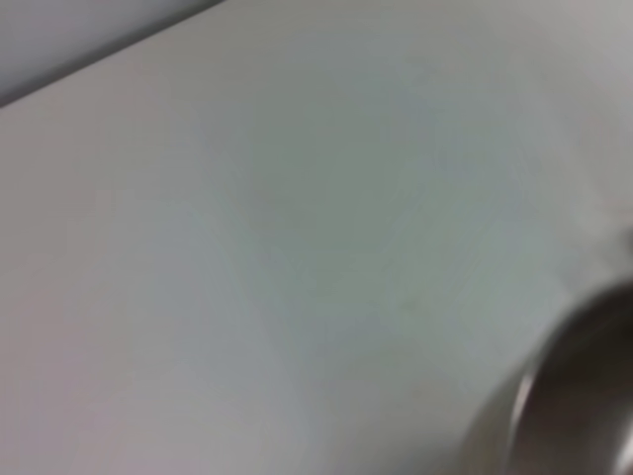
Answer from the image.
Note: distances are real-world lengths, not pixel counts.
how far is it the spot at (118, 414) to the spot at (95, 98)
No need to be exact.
about 0.18 m
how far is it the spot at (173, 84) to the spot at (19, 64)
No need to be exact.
about 0.08 m
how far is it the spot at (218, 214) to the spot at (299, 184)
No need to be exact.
about 0.05 m
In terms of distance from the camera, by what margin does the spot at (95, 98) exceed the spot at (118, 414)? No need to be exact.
about 0.08 m
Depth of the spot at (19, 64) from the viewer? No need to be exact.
about 0.34 m
